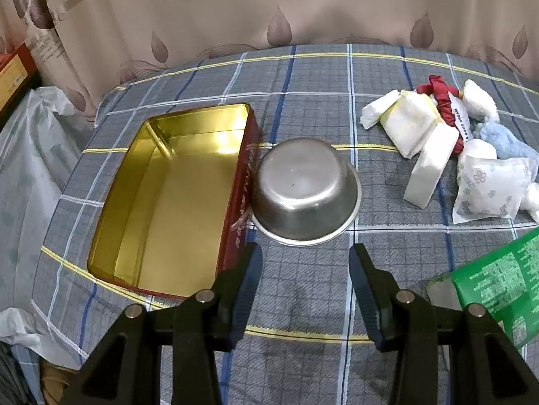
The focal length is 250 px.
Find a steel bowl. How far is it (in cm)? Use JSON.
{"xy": [307, 193], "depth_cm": 22.7}
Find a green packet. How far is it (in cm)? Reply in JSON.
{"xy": [482, 281], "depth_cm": 14.2}
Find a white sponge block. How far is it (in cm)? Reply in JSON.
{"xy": [437, 149], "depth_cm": 20.4}
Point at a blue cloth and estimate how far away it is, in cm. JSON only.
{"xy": [493, 133], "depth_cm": 25.9}
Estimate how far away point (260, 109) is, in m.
0.356
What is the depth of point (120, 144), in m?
0.356
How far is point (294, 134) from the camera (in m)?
0.323
